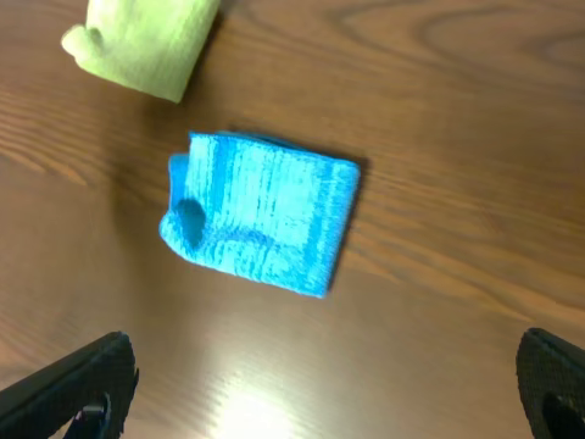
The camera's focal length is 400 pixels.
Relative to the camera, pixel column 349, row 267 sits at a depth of 34.4 cm.
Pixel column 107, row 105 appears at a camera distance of 45.5 cm.
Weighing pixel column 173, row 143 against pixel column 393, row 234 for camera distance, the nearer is pixel column 393, row 234.
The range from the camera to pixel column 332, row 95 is 38.7 cm.
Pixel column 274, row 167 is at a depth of 34.2 cm.
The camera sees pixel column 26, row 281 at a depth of 42.6 cm.
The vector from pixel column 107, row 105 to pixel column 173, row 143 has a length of 10.2 cm.
